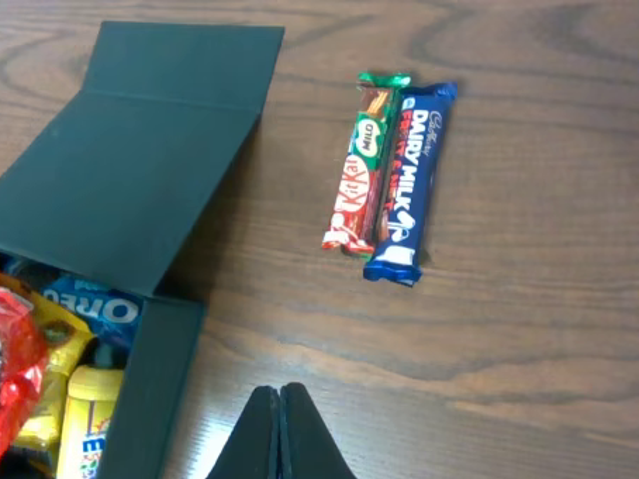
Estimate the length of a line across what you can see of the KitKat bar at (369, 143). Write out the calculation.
Real size ~ 13.5 cm
Opposite edges: (347, 253), (384, 75)
Size in the image = sqrt((384 - 347)**2 + (253 - 75)**2) = 182 px
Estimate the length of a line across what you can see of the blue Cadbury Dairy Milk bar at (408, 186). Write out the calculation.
Real size ~ 14.0 cm
Opposite edges: (390, 279), (429, 86)
Size in the image = sqrt((429 - 390)**2 + (279 - 86)**2) = 197 px
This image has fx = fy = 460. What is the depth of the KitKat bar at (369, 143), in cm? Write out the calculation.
Depth = focal length * real size / size in the image = 460 * 13.5 / 182 = 34.1 cm
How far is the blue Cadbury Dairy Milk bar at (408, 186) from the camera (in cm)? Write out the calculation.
Depth = focal length * real size / size in the image = 460 * 14.0 / 197 = 32.7 cm
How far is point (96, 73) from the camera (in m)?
0.448
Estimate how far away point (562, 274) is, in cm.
29.0
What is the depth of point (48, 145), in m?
0.407
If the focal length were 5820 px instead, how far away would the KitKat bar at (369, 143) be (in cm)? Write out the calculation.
Depth = focal length * real size / size in the image = 5820 * 13.5 / 182 = 431.7 cm
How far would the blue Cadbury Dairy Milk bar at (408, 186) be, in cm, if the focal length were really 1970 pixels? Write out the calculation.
Depth = focal length * real size / size in the image = 1970 * 14.0 / 197 = 140.0 cm
